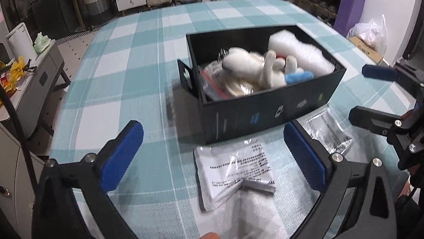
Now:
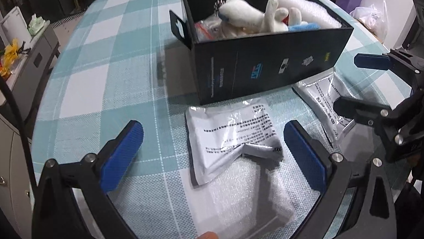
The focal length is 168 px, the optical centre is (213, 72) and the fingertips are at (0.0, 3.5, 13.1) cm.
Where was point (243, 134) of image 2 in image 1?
[243, 170]
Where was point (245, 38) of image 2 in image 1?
[246, 97]
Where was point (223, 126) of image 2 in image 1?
[226, 163]
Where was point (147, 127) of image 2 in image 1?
[161, 164]
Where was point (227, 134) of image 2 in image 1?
[230, 170]
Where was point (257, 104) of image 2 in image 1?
[255, 144]
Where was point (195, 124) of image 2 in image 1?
[203, 162]
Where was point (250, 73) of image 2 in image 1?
[250, 120]
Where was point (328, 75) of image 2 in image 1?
[322, 112]
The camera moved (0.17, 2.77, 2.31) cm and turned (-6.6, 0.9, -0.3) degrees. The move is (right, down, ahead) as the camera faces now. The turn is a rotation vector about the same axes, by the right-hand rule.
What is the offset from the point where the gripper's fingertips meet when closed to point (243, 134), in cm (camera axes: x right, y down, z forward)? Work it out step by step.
Same point in image 1: (243, 170)
Lens distortion: too large to triangulate
Depth ≈ 12.9 cm
Right of the camera ≈ 2.4 cm
Down from the camera ≈ 5.0 cm
From the fingertips = (right, down, depth) − fingertips = (2.4, 5.0, 12.9) − (0.0, 3.5, 13.1) = (2.4, 1.5, -0.2) cm
Between the fingers? maybe
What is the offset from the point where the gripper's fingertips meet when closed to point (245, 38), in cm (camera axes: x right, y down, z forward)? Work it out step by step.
Same point in image 1: (246, 97)
Lens distortion: small
Without the rotation = (246, 97) rotated by (6.6, -0.9, 0.3) degrees = (243, 78)
Disparity in y = 78 − 38 = 40 px
Pixels from centre = 78 − 72 = 6 px
Depth = (focal length × move down − pixels from centre × move ahead) / disparity = (168 × 2.77 − 6 × 2.31) / 40 = (465.36 − 13.86) / 40 = 451.5 / 40 = 11.3 cm
Right of the camera = (x − centre x) × depth / focal length = (245 − 213) × 11.3 / 168 = 2.2 cm
Down from the camera = (y − centre y) × depth / focal length = (38 − 72) × 11.3 / 168 = -2.3 cm
From the fingertips = (right, down, depth) − fingertips = (2.2, -2.3, 11.3) − (0.0, 3.5, 13.1) = (2.2, -5.8, -1.8) cm
Between the fingers? no
